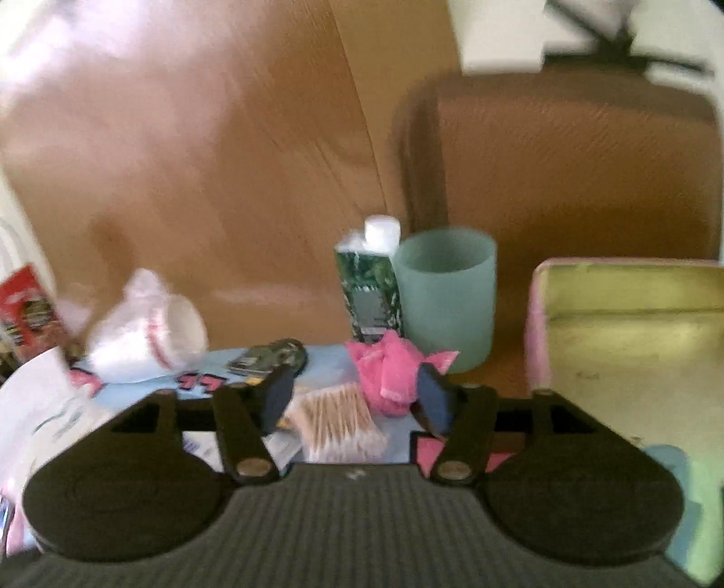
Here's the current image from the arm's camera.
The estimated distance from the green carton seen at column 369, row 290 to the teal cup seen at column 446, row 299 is 6.1 cm.
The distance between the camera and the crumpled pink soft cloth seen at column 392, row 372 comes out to 22.9 cm.
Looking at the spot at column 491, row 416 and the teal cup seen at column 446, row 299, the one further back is the teal cup seen at column 446, row 299.
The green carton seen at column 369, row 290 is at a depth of 26.5 cm.
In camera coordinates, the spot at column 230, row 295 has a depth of 38.5 cm.
